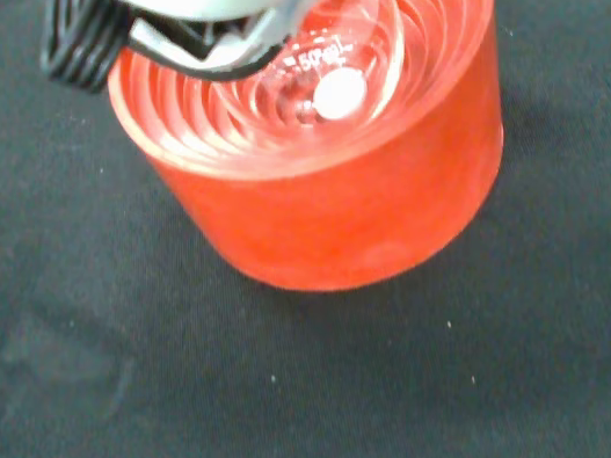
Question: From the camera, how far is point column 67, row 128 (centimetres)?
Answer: 24.8 cm

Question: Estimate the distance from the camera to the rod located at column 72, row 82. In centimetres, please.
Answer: I don't see the rod anywhere in the frame.

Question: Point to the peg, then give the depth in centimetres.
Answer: I can't answer that: there isn't a peg in the photo.

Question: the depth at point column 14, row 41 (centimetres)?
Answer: 28.5 cm

